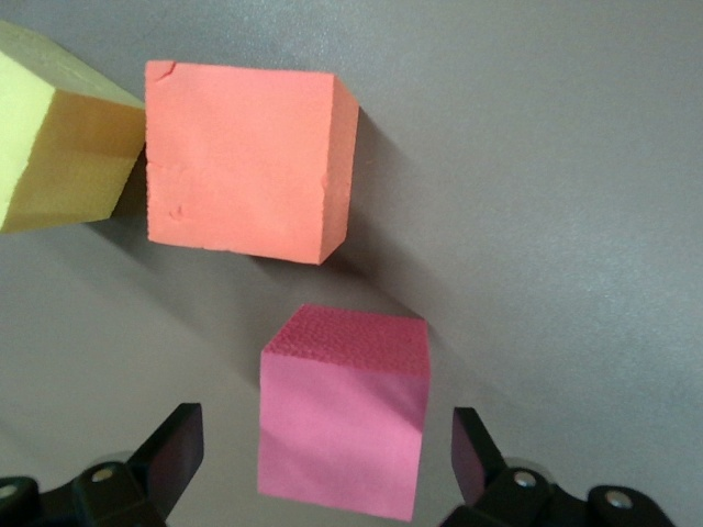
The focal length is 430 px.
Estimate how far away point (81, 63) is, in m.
0.195
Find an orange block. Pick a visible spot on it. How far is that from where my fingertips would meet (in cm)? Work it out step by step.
Where the fingertips would meet: at (328, 429), depth ≈ 16.4 cm
Orange block: at (247, 165), depth ≈ 13.6 cm
Forward = object depth - fingertip depth = 13.6 - 16.4 = -2.8 cm
Right of the fingertips ≈ -2.4 cm
Down from the fingertips ≈ -9.5 cm
Straight-line distance = √(forward² + right² + down²) = √((-2.8)² + (-2.4)² + (-9.5)²) = 10.2 cm
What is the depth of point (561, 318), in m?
0.191
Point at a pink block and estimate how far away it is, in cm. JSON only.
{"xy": [343, 424], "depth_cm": 15.0}
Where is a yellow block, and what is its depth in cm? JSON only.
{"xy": [49, 154], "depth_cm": 15.4}
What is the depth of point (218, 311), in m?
0.215
